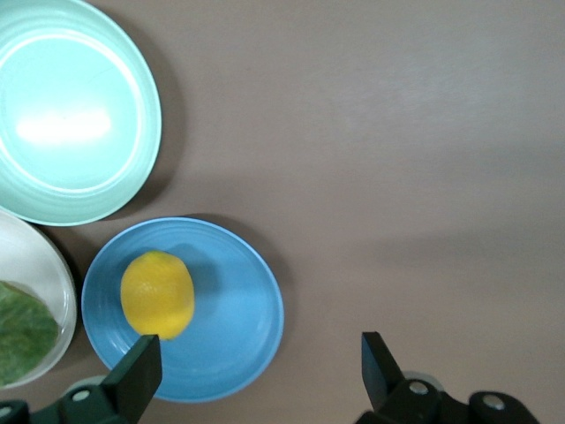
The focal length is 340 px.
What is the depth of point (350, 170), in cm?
32.3
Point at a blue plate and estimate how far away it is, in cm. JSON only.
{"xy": [230, 340], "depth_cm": 35.1}
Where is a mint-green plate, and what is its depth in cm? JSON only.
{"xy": [81, 109], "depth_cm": 30.6}
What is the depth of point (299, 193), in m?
0.327
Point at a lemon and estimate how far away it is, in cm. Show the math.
Position in the image: (157, 287)
Endpoints: (121, 294), (193, 294)
Size in pixels = 193 − 121 = 72 px
Actual size ≈ 6.0 cm
Distance = focal length × actual size / size in pixels = 340 × 6.0 / 72 = 28.3 cm
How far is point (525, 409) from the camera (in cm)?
9.4
